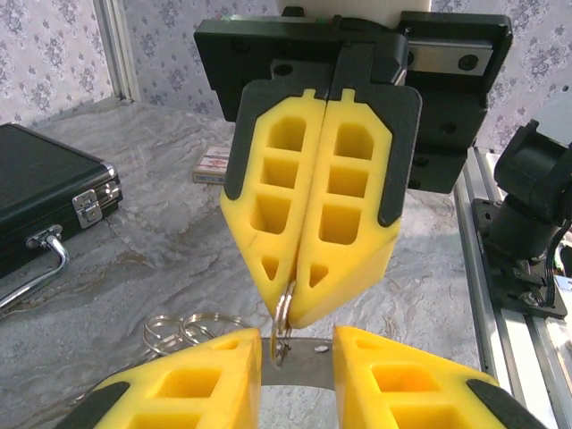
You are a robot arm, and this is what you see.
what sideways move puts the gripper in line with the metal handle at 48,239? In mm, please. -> 246 millimetres left
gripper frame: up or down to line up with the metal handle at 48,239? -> down
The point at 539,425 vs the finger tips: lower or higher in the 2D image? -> lower
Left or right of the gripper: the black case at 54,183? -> left
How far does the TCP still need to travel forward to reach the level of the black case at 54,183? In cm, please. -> 27.0 centimetres
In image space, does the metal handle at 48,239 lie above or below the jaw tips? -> above
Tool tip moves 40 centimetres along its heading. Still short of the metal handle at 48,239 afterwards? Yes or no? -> no
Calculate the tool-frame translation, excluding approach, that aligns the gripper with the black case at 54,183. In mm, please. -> 251 millimetres left; 55 millimetres down
